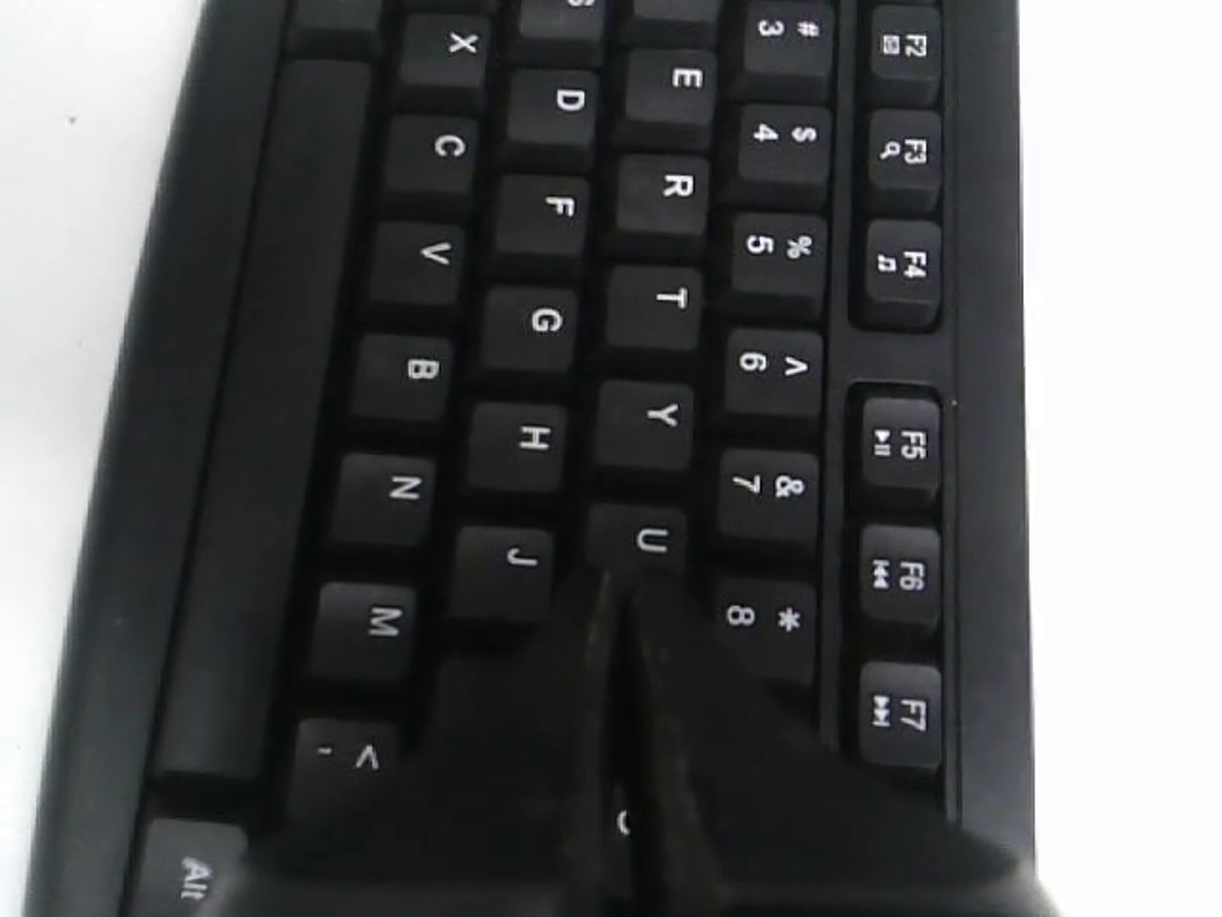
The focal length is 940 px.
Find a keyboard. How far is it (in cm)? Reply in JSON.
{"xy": [556, 230], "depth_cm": 15.0}
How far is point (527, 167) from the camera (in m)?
0.15
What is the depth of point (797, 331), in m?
0.14
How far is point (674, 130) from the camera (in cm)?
15.4
